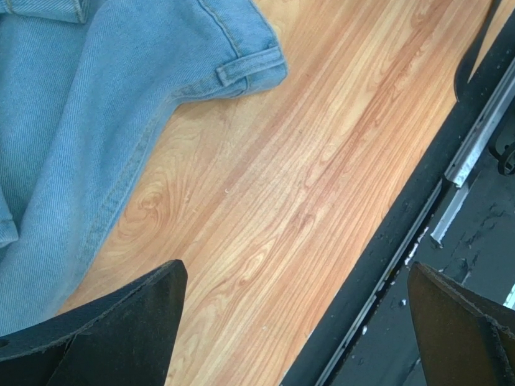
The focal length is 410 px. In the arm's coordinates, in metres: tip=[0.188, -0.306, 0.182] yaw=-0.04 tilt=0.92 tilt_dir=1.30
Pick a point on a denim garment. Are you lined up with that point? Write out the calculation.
Denim garment: pixel (7, 117)
Spot straight below the gripper: (232, 248)
Offset right in the image ≈ -0.145 m
Offset up in the image ≈ 0.084 m
Image right, in the arm's axes = (cos(yaw), sin(yaw)) = (cos(-0.04), sin(-0.04)) = (0.999, -0.040)
Image up, in the arm's axes = (-sin(yaw), cos(yaw)) = (0.040, 0.999)
Move = offset right × image right + offset up × image up = -0.145 × (0.999, -0.040) + 0.084 × (0.040, 0.999) = (-0.141, 0.090) m
New position = tip + move = (0.188, -0.306) + (-0.141, 0.090) = (0.047, -0.216) m
Distance to move = √((-0.141)² + 0.090²) = 0.167 m
Lined up (within 0.02 m)? 0.167 ≥ 0.02, so no
